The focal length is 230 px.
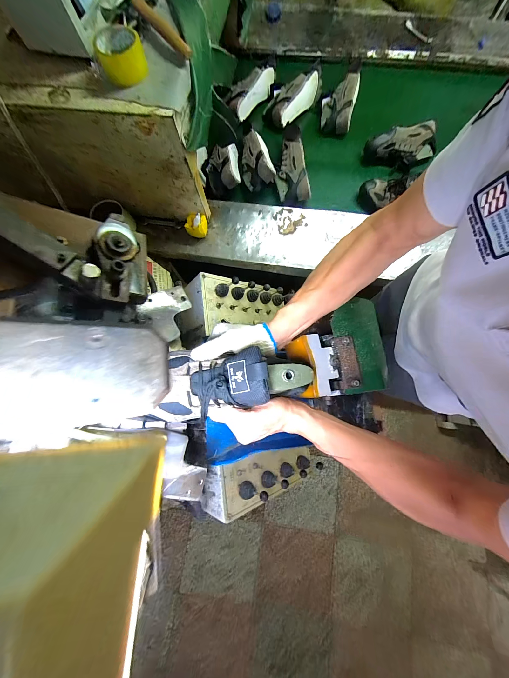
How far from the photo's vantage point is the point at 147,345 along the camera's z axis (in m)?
0.124

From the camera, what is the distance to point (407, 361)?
0.484 metres

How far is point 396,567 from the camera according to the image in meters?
1.236

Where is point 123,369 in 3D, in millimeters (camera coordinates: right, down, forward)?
(-65, 15, 116)

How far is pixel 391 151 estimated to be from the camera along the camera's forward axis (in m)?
0.859

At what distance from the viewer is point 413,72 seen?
0.947 m

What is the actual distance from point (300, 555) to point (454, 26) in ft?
8.016

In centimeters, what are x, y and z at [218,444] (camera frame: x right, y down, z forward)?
(-8.0, 23.6, 52.1)

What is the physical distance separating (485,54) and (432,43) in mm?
206

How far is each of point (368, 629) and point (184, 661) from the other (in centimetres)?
94.0

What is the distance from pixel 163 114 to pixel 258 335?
545mm

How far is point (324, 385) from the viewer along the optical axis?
1.215ft

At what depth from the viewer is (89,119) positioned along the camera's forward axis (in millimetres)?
532

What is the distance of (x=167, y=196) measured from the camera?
73.2 cm

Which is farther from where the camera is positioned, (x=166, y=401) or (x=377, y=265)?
(x=377, y=265)

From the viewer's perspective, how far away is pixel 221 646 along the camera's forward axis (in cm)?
116.6

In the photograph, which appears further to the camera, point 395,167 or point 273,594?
point 273,594

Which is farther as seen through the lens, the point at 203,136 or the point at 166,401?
the point at 203,136

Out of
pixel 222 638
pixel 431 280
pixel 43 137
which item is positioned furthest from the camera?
pixel 222 638

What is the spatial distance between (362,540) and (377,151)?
1.825 metres

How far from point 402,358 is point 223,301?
1.602 feet

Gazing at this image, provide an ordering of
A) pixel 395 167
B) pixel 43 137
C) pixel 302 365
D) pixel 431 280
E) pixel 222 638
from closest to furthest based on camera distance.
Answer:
pixel 302 365, pixel 431 280, pixel 43 137, pixel 395 167, pixel 222 638

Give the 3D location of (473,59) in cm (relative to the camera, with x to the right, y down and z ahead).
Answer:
(86.4, -110.4, 92.4)
